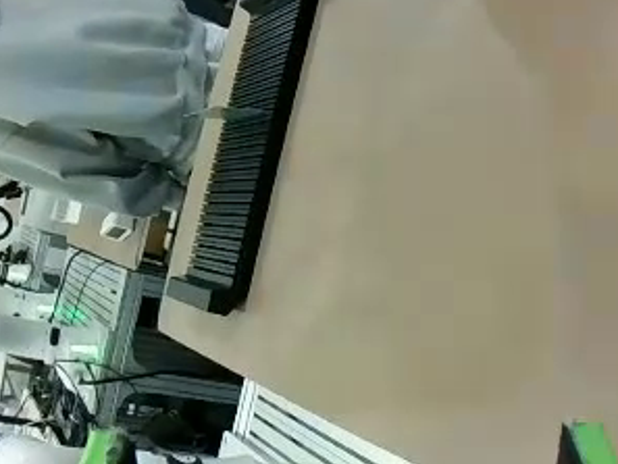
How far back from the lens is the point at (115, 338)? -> 2089 millimeters
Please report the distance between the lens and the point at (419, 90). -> 714 millimeters
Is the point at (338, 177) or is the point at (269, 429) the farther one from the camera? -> the point at (269, 429)
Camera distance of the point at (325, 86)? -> 898 millimeters
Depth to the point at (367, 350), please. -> 689 millimeters
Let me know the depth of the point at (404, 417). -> 618 millimeters
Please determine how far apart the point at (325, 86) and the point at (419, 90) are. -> 207 millimeters
